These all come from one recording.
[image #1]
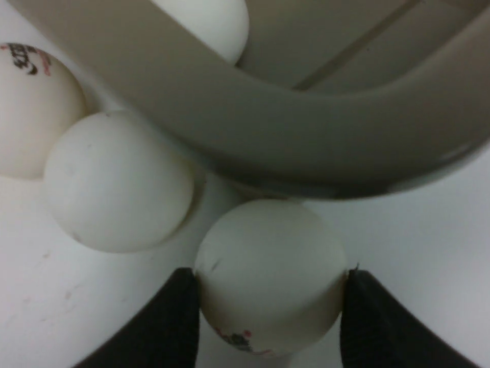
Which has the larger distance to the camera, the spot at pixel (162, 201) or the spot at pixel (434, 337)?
the spot at pixel (162, 201)
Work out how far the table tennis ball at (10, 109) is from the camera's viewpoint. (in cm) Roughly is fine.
about 13 centimeters
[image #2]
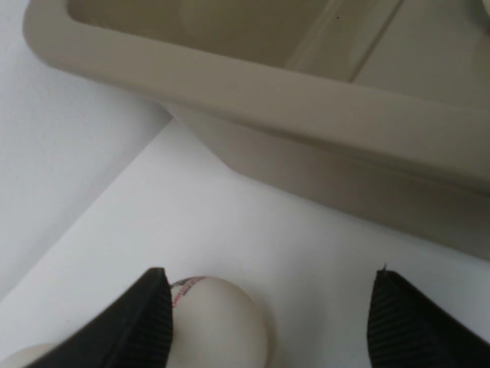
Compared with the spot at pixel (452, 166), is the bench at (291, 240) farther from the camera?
yes
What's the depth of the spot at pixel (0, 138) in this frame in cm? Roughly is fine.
about 17 centimeters
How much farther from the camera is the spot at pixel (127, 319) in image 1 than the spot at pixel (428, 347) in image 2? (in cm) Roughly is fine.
5 centimeters
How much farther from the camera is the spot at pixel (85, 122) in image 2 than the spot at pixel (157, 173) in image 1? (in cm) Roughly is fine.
8 centimeters
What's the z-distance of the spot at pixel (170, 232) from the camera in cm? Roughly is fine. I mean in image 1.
about 13 centimeters
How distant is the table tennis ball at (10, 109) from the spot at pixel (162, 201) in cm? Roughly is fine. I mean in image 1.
about 5 centimeters
